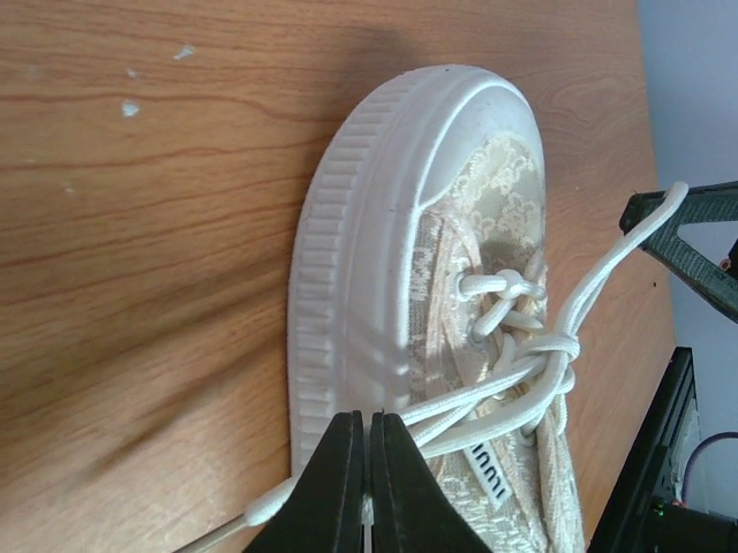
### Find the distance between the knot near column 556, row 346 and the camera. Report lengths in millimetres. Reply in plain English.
The distance between the lens and the knot near column 556, row 346 is 135 mm.

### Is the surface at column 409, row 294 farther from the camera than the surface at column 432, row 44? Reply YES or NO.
NO

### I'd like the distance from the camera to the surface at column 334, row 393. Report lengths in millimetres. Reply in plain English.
The camera sees the surface at column 334, row 393 at a depth of 130 mm.

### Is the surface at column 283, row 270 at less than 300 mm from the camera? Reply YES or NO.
YES

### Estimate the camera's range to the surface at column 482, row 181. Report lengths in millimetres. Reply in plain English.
From where the picture was taken, the surface at column 482, row 181 is about 157 mm away.

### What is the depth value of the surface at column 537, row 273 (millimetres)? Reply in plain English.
Looking through the camera, the surface at column 537, row 273 is about 165 mm away.

